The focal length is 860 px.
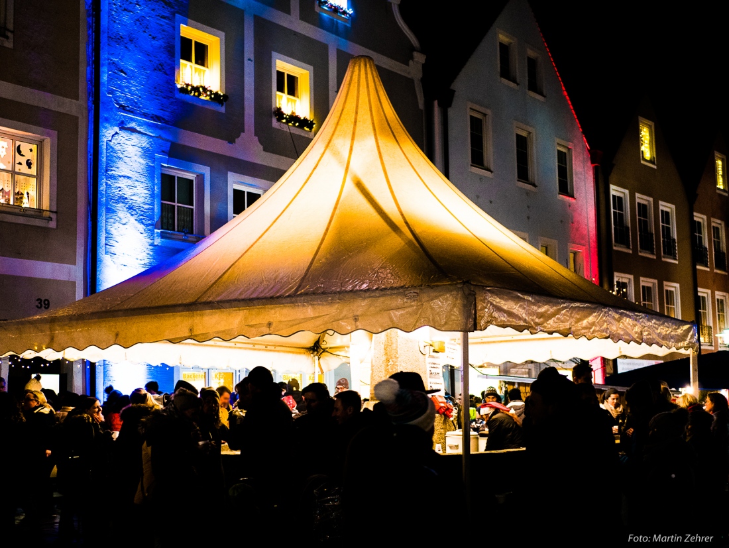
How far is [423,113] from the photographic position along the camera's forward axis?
22.0 m

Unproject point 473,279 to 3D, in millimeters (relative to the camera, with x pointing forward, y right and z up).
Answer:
(6977, 889, -49)

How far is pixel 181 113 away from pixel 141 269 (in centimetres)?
327

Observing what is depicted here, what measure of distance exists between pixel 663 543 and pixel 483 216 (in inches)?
185

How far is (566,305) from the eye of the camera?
24.6ft

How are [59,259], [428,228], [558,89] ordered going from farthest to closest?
1. [558,89]
2. [59,259]
3. [428,228]

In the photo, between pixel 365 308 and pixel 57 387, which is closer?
pixel 365 308

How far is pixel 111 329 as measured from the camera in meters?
8.00

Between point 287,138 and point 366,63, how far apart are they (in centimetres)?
808

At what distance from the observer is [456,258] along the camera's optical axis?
25.2 ft

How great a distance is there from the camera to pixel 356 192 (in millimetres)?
9266

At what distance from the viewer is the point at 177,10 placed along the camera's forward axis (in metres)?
17.0

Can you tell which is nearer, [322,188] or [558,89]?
[322,188]

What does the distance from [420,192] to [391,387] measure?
223 inches

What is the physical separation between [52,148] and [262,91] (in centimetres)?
508

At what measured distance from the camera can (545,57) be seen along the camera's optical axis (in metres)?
26.9

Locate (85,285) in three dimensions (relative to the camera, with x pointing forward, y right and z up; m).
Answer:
(15.06, -4.92, -0.21)

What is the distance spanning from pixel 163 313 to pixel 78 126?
8.84 metres

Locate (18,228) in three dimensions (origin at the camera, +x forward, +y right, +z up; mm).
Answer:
(14273, -5763, 763)

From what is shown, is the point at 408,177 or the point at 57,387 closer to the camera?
the point at 408,177

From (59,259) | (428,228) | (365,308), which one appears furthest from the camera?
(59,259)

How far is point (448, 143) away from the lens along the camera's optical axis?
22.2 m

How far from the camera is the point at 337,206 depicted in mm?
9031
